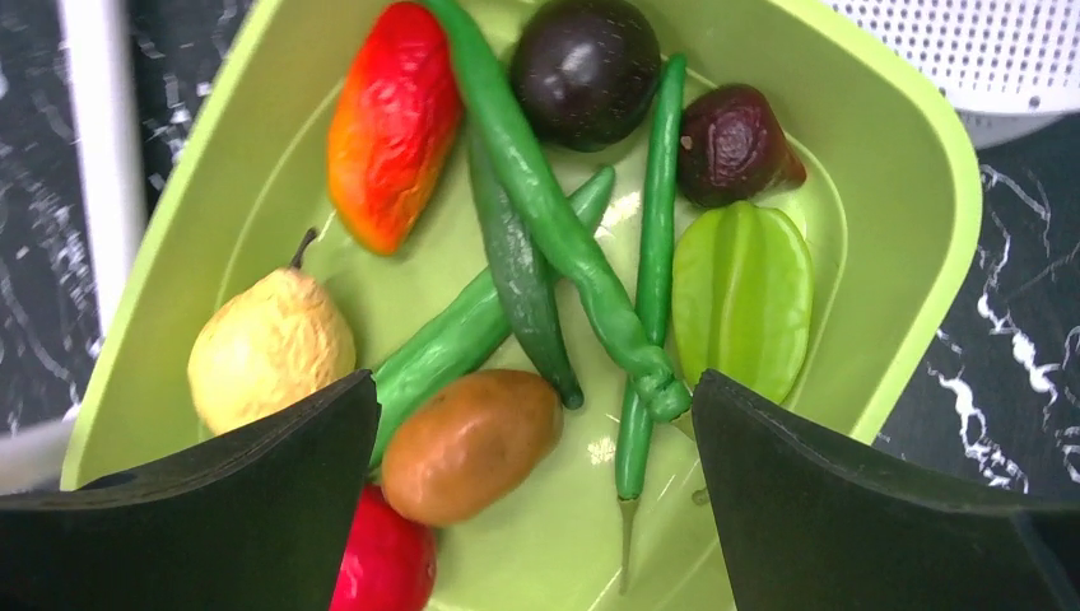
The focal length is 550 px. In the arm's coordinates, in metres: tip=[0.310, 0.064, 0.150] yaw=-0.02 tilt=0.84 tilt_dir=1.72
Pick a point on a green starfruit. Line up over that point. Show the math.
Green starfruit: pixel (743, 299)
Where the gripper would land: (581, 334)
Gap right in the picture: about 0.070 m
Gap up in the picture: about 0.019 m
Picture right, in the arm's axes = (cos(yaw), sin(yaw)) = (cos(-0.02), sin(-0.02)) = (1.000, -0.020)
Picture up, in the arm's axes = (-sin(yaw), cos(yaw)) = (0.020, 1.000)
Move = gap right * picture right + gap up * picture up = 0.070 * (1.000, -0.020) + 0.019 * (0.020, 1.000) = (0.070, 0.018) m
Target = tip + move = (0.310, 0.064) + (0.070, 0.018) = (0.380, 0.082) m
Length of the move = sqrt(0.070^2 + 0.018^2) = 0.072 m
Already lined up (within 0.02 m)? 0.072 >= 0.02, so no
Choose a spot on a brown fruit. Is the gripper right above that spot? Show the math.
Brown fruit: pixel (469, 443)
Where the gripper would land: (581, 334)
Gap right in the picture: about -0.041 m
Gap up in the picture: about -0.041 m
Picture right, in the arm's axes = (cos(yaw), sin(yaw)) = (cos(-0.02), sin(-0.02)) = (1.000, -0.020)
Picture up, in the arm's axes = (-sin(yaw), cos(yaw)) = (0.020, 1.000)
Move = gap right * picture right + gap up * picture up = -0.041 * (1.000, -0.020) + (-0.041) * (0.020, 1.000) = (-0.042, -0.040) m
Target = tip + move = (0.310, 0.064) + (-0.042, -0.040) = (0.268, 0.024) m
Length of the move = sqrt((-0.042)^2 + (-0.040)^2) = 0.058 m
Lined up (within 0.02 m)? 0.058 >= 0.02, so no
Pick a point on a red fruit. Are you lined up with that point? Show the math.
Red fruit: pixel (385, 560)
Where the gripper would land: (581, 334)
Gap right in the picture: about -0.083 m
Gap up in the picture: about -0.099 m
Picture right, in the arm's axes = (cos(yaw), sin(yaw)) = (cos(-0.02), sin(-0.02)) = (1.000, -0.020)
Picture up, in the arm's axes = (-sin(yaw), cos(yaw)) = (0.020, 1.000)
Move = gap right * picture right + gap up * picture up = -0.083 * (1.000, -0.020) + (-0.099) * (0.020, 1.000) = (-0.085, -0.097) m
Target = tip + move = (0.310, 0.064) + (-0.085, -0.097) = (0.225, -0.033) m
Length of the move = sqrt((-0.085)^2 + (-0.097)^2) = 0.129 m
Lined up (within 0.02 m)? 0.129 >= 0.02, so no
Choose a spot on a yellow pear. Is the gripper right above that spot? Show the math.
Yellow pear: pixel (271, 350)
Where the gripper would land: (581, 334)
Gap right in the picture: about -0.128 m
Gap up in the picture: about -0.003 m
Picture right, in the arm's axes = (cos(yaw), sin(yaw)) = (cos(-0.02), sin(-0.02)) = (1.000, -0.020)
Picture up, in the arm's axes = (-sin(yaw), cos(yaw)) = (0.020, 1.000)
Move = gap right * picture right + gap up * picture up = -0.128 * (1.000, -0.020) + (-0.003) * (0.020, 1.000) = (-0.128, 0.000) m
Target = tip + move = (0.310, 0.064) + (-0.128, 0.000) = (0.182, 0.064) m
Length of the move = sqrt((-0.128)^2 + 0.000^2) = 0.128 m
Lined up (within 0.02 m)? 0.128 >= 0.02, so no
